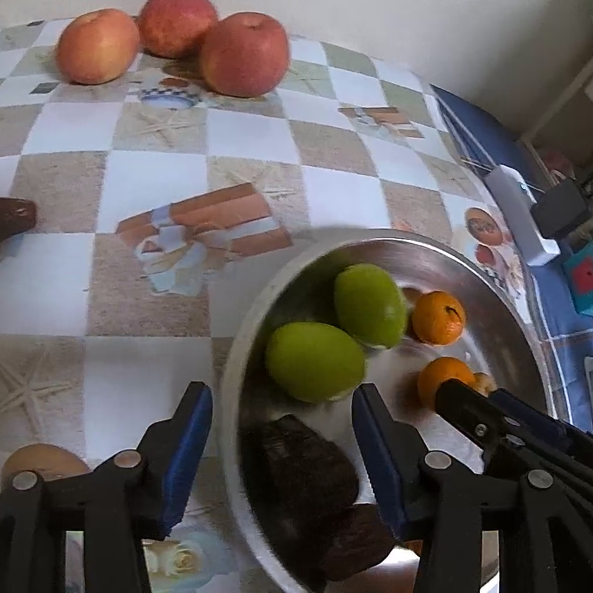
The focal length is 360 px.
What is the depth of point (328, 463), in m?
0.146
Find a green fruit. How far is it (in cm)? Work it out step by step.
Location: (316, 363)
Opposite edges: (315, 322), (315, 402)
Size in the image = 402 − 322 = 80 px
Real size ≈ 3.8 cm
Distance from the camera = focal length × real size / size in the image = 360 × 3.8 / 80 = 17.1 cm
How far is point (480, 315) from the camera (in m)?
0.232
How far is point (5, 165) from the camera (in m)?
0.178
